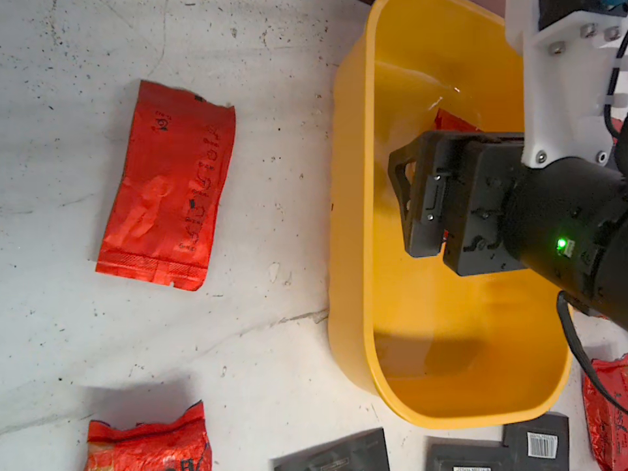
- Under 11 cm from the camera, point (82,409)? (Y/N)
- N
- Under 51 cm from the camera, point (64,47)? (Y/N)
- Y
- Under 11 cm from the camera, point (299,325)? (Y/N)
- N
- Under 14 cm from the camera, point (201,198)? (Y/N)
- N
- Under 60 cm from the camera, point (388,105)? (Y/N)
- Y
